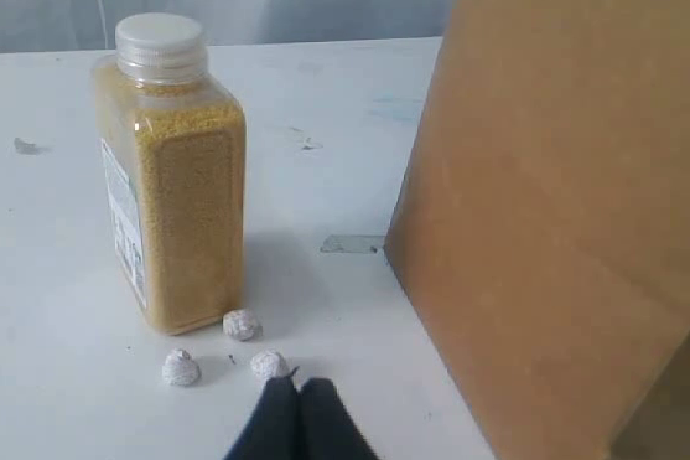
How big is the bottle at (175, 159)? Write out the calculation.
True size: about 15.9 cm
Edges: (158, 14), (195, 329)
Size in pixels = sqrt((195 - 158)^2 + (329 - 14)^2) = 317 px
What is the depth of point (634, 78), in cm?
19.2
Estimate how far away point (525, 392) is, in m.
0.260
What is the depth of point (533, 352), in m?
0.252
